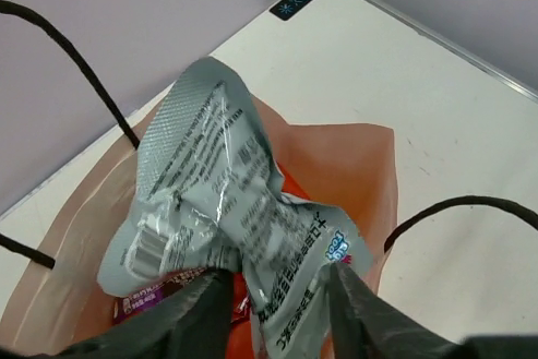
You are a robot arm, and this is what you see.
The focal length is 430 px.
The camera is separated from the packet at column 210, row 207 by 12.7 centimeters.
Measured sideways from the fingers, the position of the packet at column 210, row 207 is 2.0 centimeters left.
